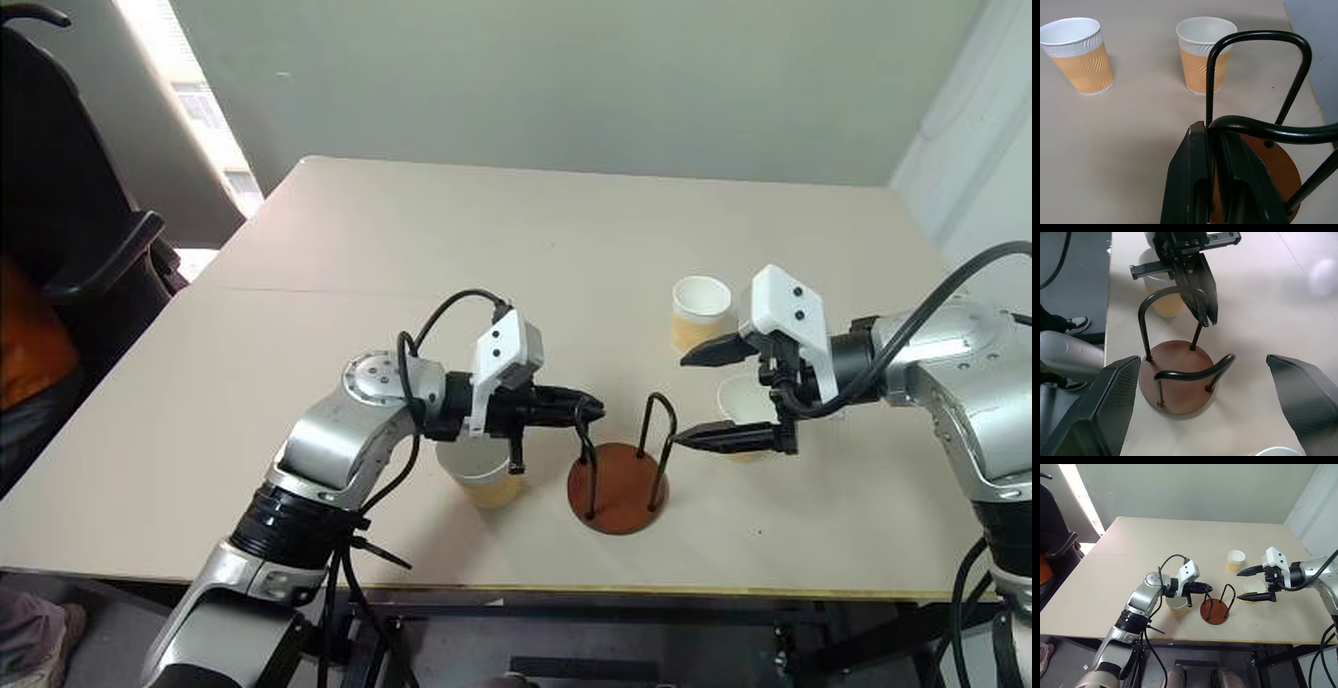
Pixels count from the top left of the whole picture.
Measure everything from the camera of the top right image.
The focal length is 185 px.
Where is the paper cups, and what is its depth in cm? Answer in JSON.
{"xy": [1079, 56], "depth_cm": 21.8}
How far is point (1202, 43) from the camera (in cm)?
20.1
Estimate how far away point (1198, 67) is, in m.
0.230
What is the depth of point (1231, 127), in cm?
7.1
